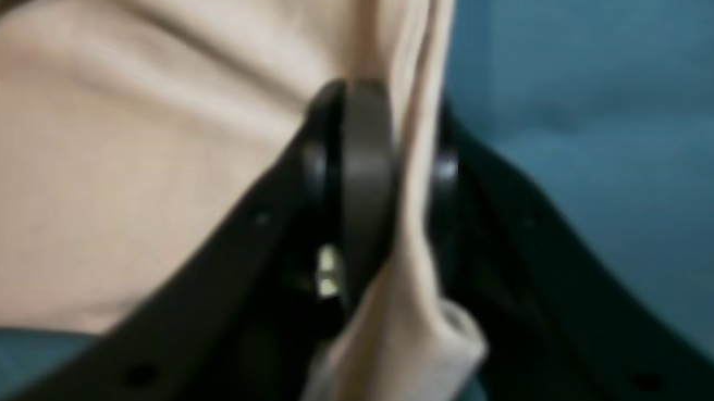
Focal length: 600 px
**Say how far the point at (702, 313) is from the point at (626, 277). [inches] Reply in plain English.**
The segment joining the point at (702, 313) and the point at (626, 277) has a length of 0.5in.

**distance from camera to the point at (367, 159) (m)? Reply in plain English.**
The camera sees the point at (367, 159) at a depth of 0.093m.

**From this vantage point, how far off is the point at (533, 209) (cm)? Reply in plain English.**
The camera is separated from the point at (533, 209) by 8.2cm.

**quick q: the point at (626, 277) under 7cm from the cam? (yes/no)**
No.

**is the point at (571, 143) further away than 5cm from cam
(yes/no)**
Yes.

